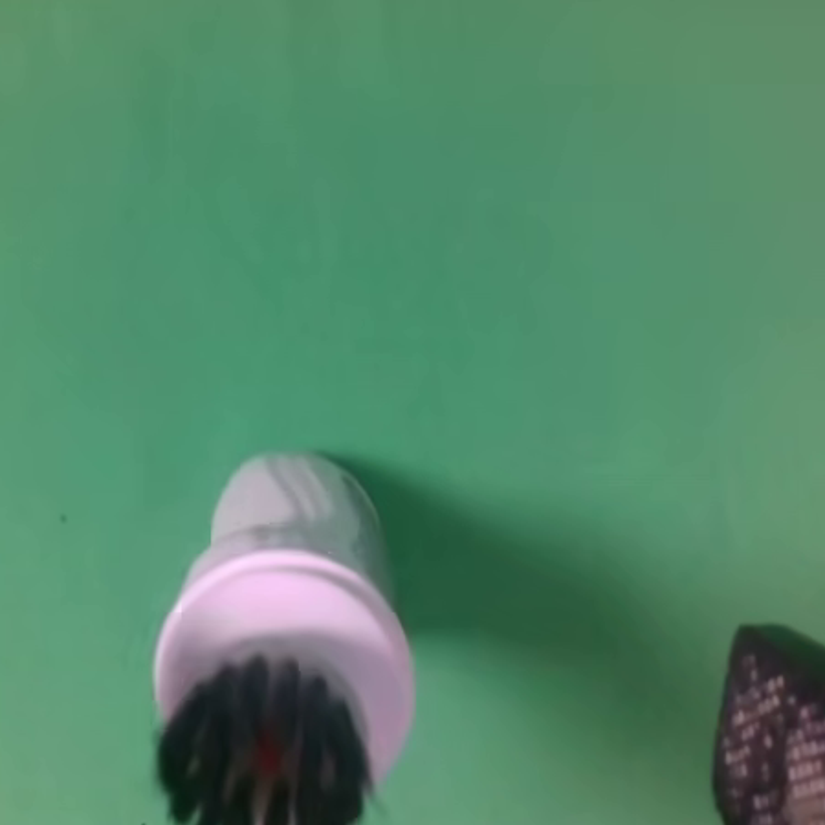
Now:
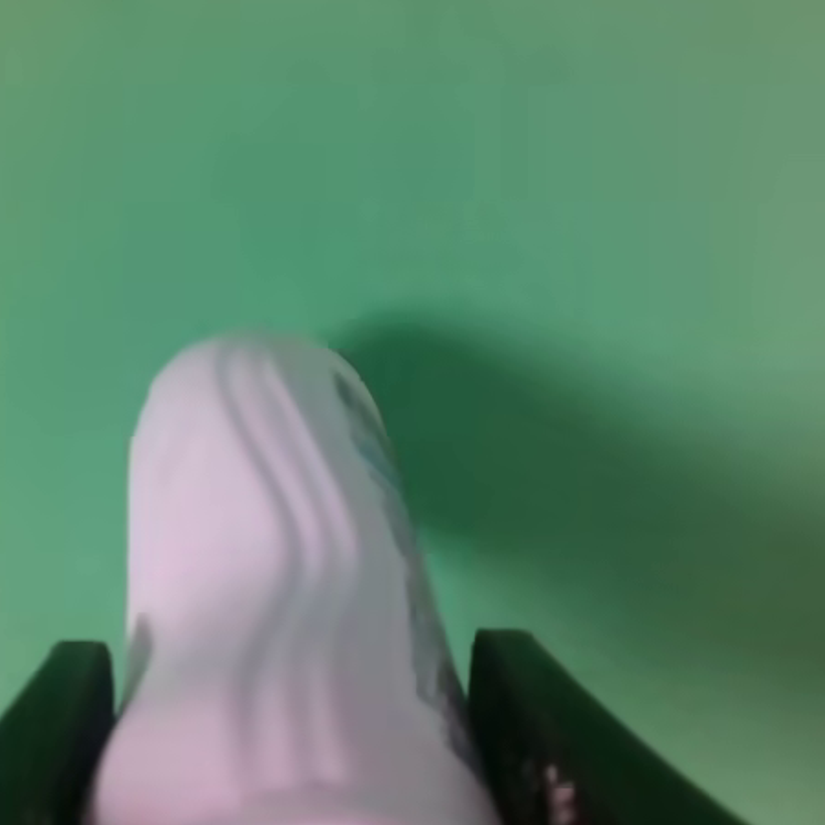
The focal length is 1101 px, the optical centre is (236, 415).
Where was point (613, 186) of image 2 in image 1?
[492, 302]
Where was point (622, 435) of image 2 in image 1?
[497, 484]
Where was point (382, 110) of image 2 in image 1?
[333, 239]
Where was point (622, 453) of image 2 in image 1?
[497, 498]
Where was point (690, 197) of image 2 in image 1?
[545, 313]
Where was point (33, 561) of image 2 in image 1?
[49, 559]
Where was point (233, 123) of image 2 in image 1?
[229, 240]
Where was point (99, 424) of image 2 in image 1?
[112, 453]
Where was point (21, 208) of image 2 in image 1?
[71, 288]
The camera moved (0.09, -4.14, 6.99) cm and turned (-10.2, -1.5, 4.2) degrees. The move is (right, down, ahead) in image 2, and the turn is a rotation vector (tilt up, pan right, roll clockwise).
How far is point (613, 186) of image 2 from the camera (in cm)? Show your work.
Same point in image 1: (492, 302)
Lens distortion: small
Corrected for the turn = (492, 302) rotated by (10.2, 1.5, -4.2) degrees = (516, 76)
Disparity in y = 76 - 186 = -110 px
Pixels from centre = 76 - 415 = -339 px
Depth = (focal length × move down - pixels from centre × move ahead) / disparity = (1101 × (-4.14) - (-339) × 6.99) / (-110) = (-4558.14 - (-2369.61)) / (-110) = -2188.53 / (-110) = 19.9 cm
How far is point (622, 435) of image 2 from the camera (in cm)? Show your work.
Same point in image 1: (497, 484)
Lens distortion: small
Corrected for the turn = (497, 484) rotated by (10.2, 1.5, -4.2) degrees = (527, 267)
Disparity in y = 267 - 435 = -168 px
Pixels from centre = 267 - 415 = -148 px
Depth = (focal length × move down - pixels from centre × move ahead) / disparity = (1101 × (-4.14) - (-148) × 6.99) / (-168) = (-4558.14 - (-1034.52)) / (-168) = -3523.62 / (-168) = 21.0 cm
